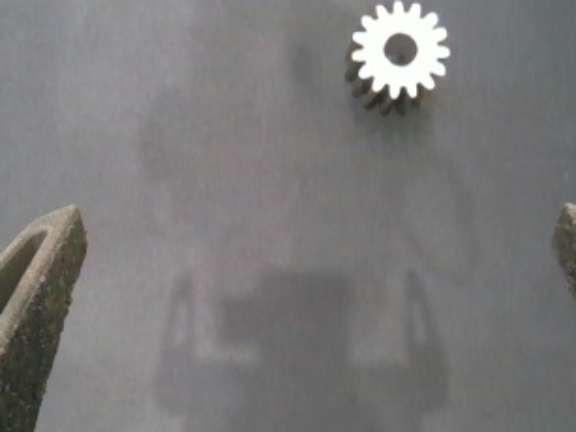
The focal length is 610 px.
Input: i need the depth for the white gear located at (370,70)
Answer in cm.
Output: 25.8 cm or so.
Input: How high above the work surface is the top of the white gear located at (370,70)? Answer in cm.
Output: It reaches 2.6 cm.
